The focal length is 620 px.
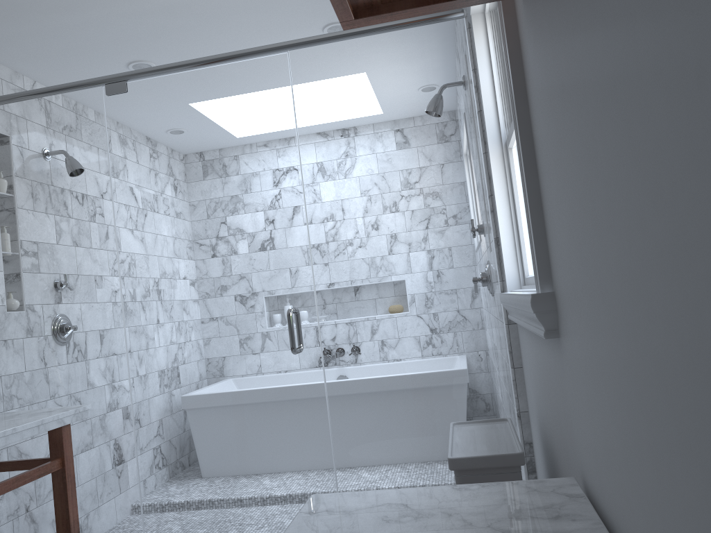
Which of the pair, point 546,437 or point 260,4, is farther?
point 260,4

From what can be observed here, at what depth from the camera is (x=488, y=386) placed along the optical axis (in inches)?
250

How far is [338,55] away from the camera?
6.71 metres

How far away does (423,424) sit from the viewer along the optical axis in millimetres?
5398

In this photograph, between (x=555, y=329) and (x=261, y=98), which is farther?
(x=261, y=98)

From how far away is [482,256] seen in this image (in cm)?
583

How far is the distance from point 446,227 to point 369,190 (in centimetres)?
99

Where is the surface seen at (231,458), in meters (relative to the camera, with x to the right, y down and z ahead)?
(-1.08, 1.67, 5.35)

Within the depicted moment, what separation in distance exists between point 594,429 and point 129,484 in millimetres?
5014

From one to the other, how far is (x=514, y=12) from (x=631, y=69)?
2.62 feet

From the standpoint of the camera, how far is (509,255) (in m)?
2.18

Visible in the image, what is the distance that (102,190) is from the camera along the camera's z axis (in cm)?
640

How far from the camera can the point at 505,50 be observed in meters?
1.35

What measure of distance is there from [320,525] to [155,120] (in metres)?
6.63

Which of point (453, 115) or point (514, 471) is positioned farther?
point (453, 115)

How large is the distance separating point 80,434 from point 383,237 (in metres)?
3.57

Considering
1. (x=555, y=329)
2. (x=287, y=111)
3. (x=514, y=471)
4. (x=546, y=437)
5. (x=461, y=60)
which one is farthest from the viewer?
(x=287, y=111)

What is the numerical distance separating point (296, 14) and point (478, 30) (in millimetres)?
1057

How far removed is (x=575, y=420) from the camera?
120 centimetres

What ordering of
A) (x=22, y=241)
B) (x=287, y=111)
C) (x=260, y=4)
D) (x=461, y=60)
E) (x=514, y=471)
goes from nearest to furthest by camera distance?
(x=514, y=471) → (x=260, y=4) → (x=22, y=241) → (x=461, y=60) → (x=287, y=111)

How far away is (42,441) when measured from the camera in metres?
4.92

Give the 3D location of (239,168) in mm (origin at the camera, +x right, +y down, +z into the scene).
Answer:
(-1394, -1178, 7380)

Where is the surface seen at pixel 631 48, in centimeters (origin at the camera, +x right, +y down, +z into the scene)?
(26, -21, 59)
